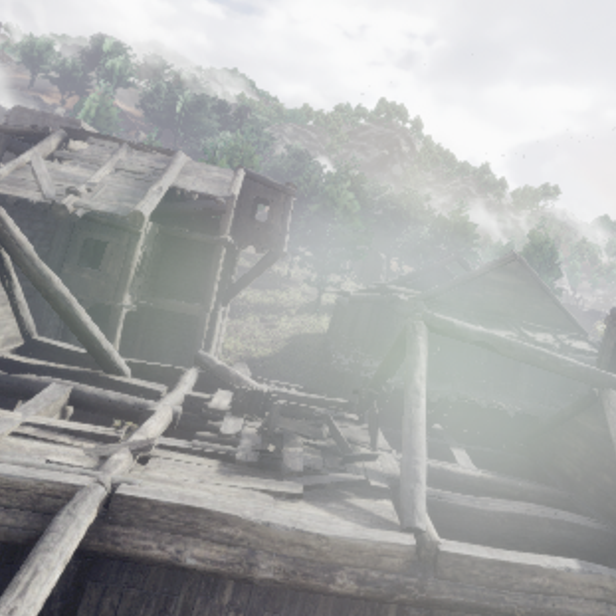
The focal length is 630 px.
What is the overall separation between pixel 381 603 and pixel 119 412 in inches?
278

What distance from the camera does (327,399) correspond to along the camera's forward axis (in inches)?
741

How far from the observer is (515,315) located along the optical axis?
28.5 meters

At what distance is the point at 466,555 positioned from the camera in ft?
32.2

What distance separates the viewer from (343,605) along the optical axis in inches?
388

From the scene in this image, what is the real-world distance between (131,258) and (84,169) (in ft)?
14.5

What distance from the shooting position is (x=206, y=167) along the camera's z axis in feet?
89.1

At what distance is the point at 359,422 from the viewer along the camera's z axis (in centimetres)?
1475

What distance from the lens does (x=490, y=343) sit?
14.2m

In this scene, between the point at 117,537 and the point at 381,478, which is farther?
the point at 381,478

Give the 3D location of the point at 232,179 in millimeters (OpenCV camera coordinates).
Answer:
(-2891, -5356, 26632)

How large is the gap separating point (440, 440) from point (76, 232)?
46.0ft

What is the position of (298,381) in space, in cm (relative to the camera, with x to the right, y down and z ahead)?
(-19, 341, 3211)

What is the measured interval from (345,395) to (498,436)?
9745mm

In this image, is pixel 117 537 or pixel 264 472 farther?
pixel 264 472

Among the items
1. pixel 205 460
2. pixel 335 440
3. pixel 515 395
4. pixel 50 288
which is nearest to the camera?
pixel 205 460

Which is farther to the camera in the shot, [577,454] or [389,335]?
[389,335]

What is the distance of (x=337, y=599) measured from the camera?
32.4 feet

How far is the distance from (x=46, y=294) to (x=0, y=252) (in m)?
1.39

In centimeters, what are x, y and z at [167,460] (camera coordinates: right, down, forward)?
(-220, 247, 1174)

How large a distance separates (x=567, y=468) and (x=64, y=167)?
19.9 metres

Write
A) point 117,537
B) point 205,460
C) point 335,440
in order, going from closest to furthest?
point 117,537, point 205,460, point 335,440

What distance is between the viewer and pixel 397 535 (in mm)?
10061
